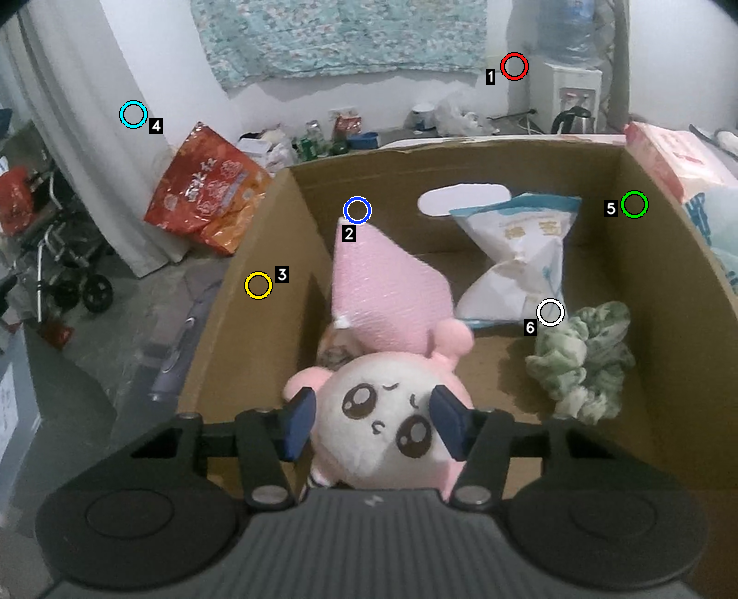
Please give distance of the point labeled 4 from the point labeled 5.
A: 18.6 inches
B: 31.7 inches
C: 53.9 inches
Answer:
C
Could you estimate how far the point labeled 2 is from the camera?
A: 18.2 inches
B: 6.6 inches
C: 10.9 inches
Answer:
C
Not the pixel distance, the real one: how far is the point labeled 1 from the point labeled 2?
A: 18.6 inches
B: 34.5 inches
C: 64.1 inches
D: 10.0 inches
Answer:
C
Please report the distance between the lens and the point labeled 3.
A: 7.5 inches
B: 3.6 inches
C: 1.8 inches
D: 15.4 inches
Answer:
A
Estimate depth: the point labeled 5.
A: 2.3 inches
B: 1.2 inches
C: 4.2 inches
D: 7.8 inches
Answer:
D
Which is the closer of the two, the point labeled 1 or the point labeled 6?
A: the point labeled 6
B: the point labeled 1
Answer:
A
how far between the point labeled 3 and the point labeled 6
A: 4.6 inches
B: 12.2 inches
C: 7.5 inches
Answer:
C
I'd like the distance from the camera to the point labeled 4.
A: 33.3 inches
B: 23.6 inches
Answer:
A
